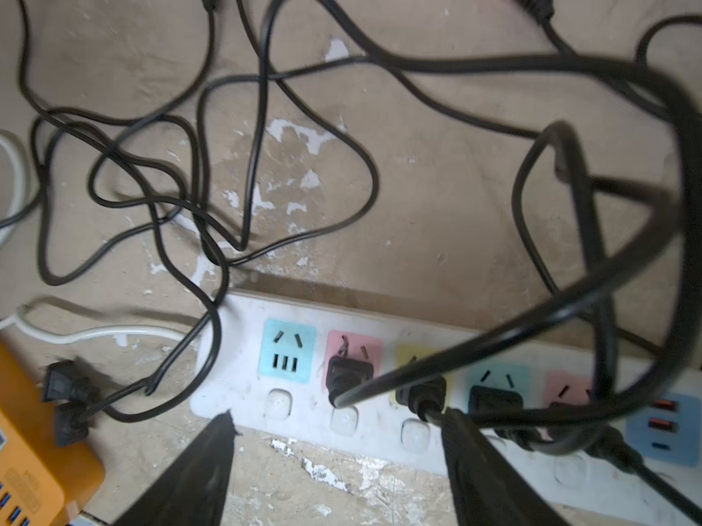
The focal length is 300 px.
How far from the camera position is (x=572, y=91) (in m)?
0.217

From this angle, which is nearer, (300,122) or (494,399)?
(494,399)

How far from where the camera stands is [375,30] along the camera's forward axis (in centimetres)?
23.4

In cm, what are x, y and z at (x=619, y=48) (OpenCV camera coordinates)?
(18.7, -14.0, 21.6)

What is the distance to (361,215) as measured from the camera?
0.219 meters

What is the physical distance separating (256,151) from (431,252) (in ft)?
0.505

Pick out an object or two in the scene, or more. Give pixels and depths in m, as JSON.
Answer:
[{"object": "white power strip", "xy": [245, 396], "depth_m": 0.185}]

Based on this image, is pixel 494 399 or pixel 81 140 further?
pixel 81 140

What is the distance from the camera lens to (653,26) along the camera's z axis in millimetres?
215

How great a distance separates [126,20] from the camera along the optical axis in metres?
0.255

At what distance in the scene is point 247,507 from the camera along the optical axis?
0.208 metres

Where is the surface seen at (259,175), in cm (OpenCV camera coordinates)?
(-7.3, -6.4, 23.1)

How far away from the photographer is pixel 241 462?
211 mm

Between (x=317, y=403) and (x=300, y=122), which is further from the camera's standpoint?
(x=300, y=122)

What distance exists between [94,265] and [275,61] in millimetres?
218

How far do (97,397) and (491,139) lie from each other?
345 mm

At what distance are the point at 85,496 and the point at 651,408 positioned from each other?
14.58 inches

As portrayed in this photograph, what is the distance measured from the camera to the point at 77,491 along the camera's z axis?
199 millimetres
